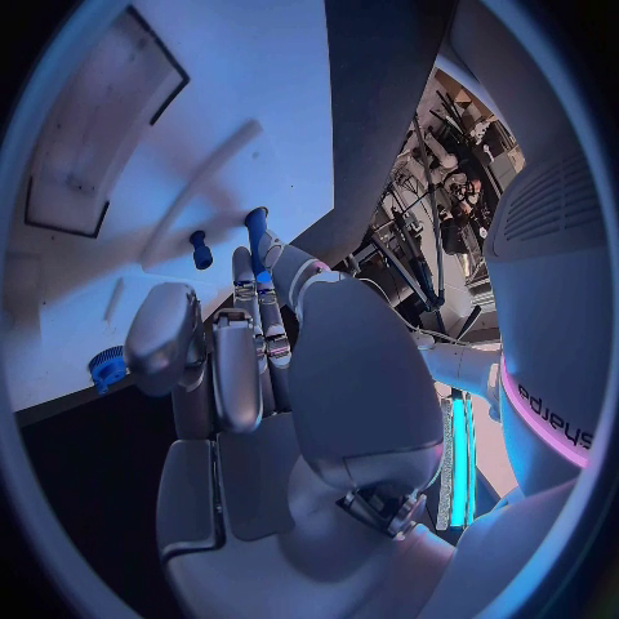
The segment joining the shorter blue peg seen at (200, 249) and pixel (422, 338) has a length of 520 millimetres.
The depth gap between the shorter blue peg seen at (200, 249) and the farther pixel (422, 338) is 316 millimetres.
The camera sees pixel (179, 241) at a depth of 102 millimetres.
Of pixel (370, 143) and pixel (337, 136), the one nearer the lens is pixel (337, 136).
Pixel (330, 177) is at a depth of 163 millimetres.
Pixel (364, 125) has a depth from the camera of 119 millimetres.
Measured from the camera, pixel (356, 117) is 108 millimetres away.
